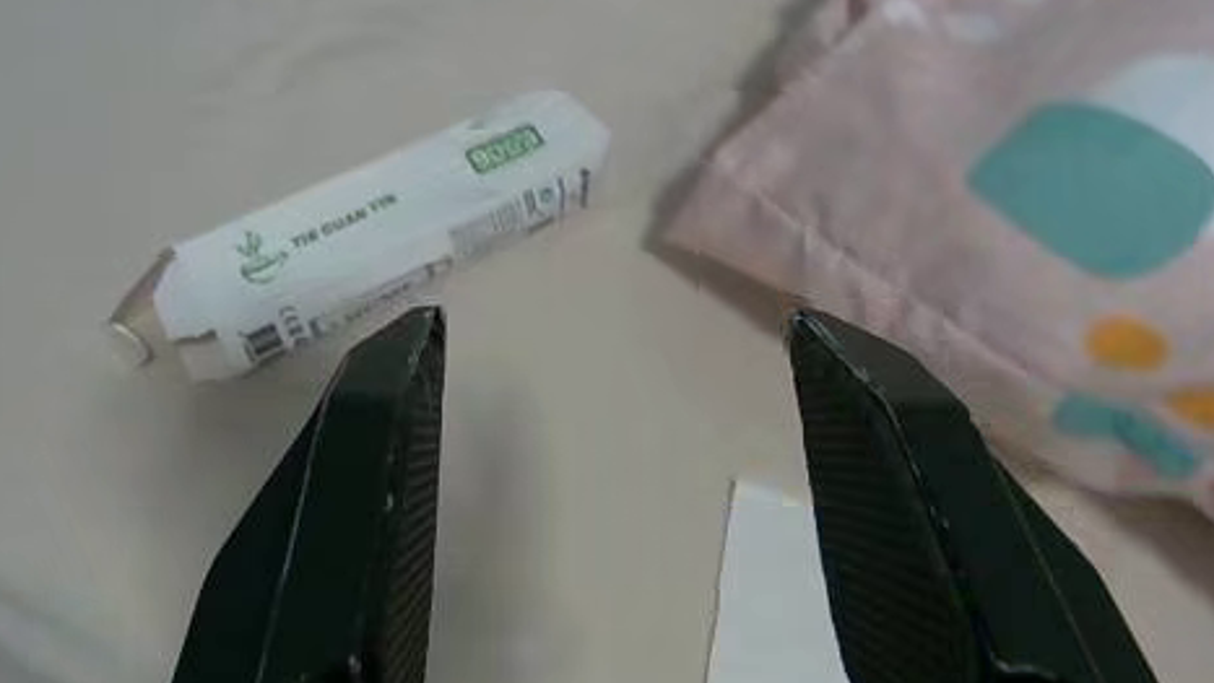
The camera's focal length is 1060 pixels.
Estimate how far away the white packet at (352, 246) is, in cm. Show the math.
Real span ≈ 17.1 cm
Edges: (121, 347), (610, 135)
Apparent span = √((610 − 121)² + (347 − 135)²) = 533 px
Distance from the camera = focal length × real span ÷ apparent span = 1060 × 17.1 ÷ 533 = 34.0 cm
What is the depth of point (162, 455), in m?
0.320
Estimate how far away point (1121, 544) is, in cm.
32.3
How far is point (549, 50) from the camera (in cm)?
39.8
